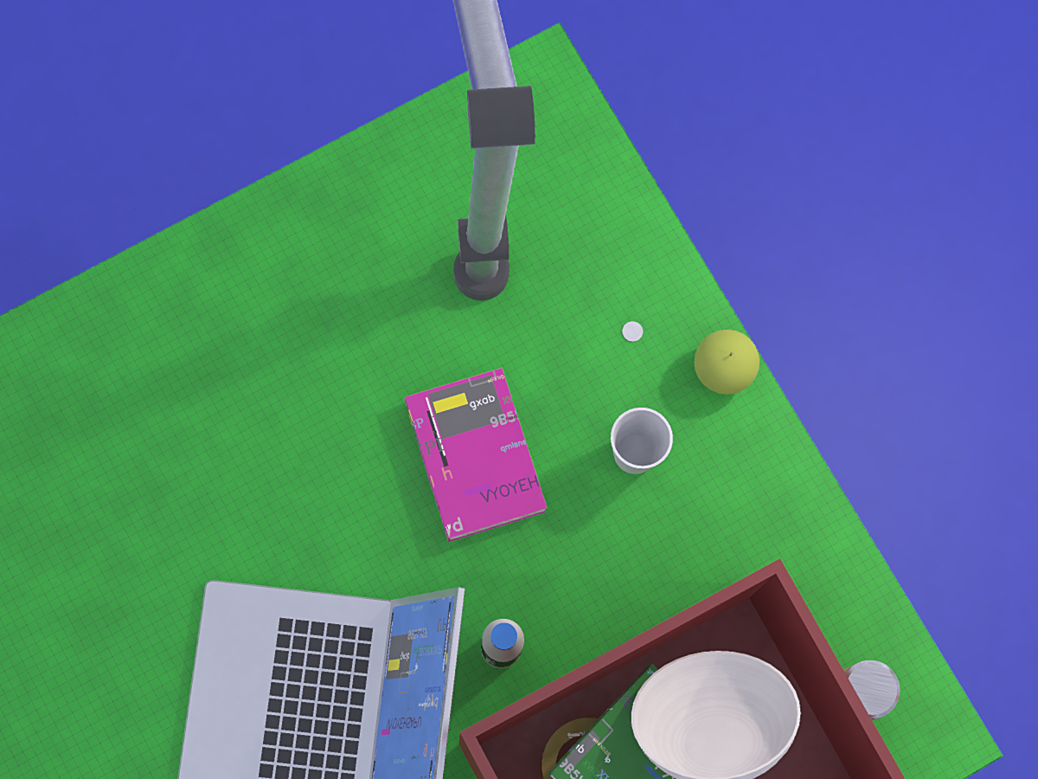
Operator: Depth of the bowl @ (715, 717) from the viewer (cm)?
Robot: 241
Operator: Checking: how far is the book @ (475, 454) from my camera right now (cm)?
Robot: 260
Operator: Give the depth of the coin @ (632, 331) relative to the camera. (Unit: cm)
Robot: 267
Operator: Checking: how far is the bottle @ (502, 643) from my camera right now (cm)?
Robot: 245
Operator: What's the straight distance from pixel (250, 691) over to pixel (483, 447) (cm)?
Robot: 40
